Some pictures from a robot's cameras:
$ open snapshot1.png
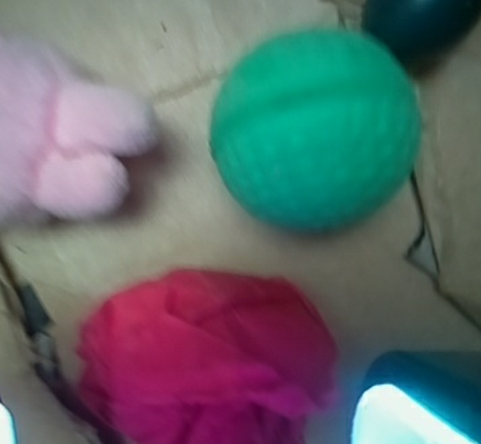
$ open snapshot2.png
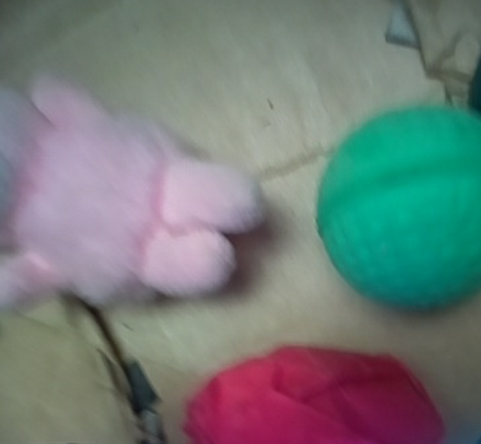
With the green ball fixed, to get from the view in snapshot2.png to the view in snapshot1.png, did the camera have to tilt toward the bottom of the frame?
yes

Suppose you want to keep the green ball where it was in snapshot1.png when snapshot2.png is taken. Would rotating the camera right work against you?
no

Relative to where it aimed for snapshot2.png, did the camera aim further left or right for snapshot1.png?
right

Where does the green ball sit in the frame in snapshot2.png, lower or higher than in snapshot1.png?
lower

